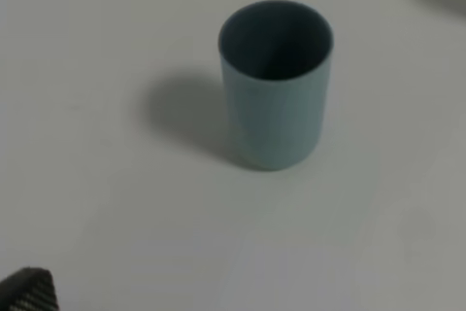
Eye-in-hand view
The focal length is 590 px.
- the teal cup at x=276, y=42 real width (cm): 5.7
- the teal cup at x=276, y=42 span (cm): 10.4
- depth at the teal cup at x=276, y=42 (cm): 35.1
